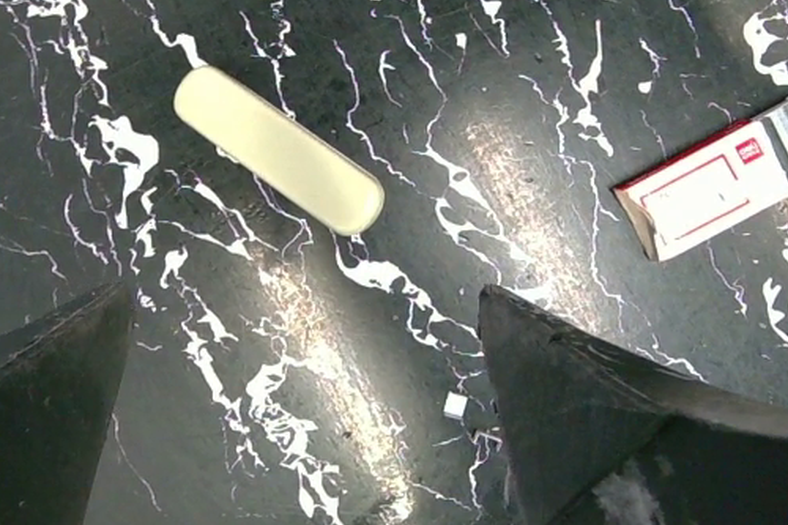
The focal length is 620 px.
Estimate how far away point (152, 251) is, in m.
0.318
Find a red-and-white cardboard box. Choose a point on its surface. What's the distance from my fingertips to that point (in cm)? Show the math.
Where the fingertips would meet: pixel (301, 295), depth ≈ 14.9 cm
Red-and-white cardboard box: pixel (722, 182), depth ≈ 28.3 cm
Forward = object depth - fingertip depth = 28.3 - 14.9 = 13.4 cm
Right of the fingertips ≈ 19.4 cm
Down from the fingertips ≈ -3.5 cm
Total distance = √(forward² + right² + down²) = √(13.4² + 19.4² + (-3.5)²) = 23.8 cm
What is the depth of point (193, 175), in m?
0.313
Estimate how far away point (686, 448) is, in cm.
6.6
